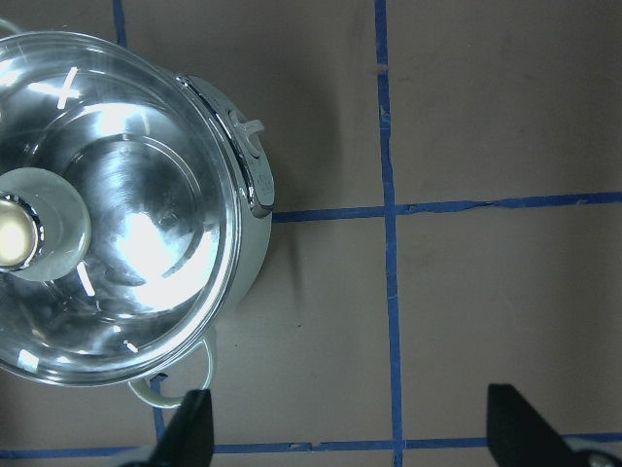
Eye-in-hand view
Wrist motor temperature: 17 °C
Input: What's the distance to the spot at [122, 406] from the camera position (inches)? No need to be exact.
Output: 19 inches
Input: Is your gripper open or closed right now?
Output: It's open.
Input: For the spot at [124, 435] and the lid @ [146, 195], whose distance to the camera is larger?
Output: the spot at [124, 435]
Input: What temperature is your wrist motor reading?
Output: 17 °C
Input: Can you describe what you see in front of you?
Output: I see a pot-like appliance with a shiny, see-through lid and a pale round knob on the left, with a latch or clip on its side. It sits on a brownish surface marked into a grid with blue lines. The dark tips of my gripper show at the bottom, and the right side of the surface is empty.
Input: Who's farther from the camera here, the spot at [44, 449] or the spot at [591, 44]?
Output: the spot at [44, 449]
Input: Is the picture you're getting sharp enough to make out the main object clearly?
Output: Yes, the main object is in clear focus, though bright reflections show on its shiny surface.
